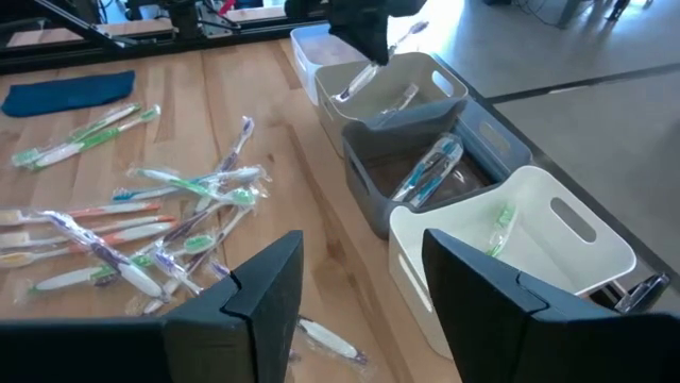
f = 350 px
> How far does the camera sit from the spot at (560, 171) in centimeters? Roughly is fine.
Roughly 165 centimeters
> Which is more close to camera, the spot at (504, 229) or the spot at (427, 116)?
The spot at (504, 229)
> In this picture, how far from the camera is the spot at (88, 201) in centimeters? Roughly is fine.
Roughly 44 centimeters
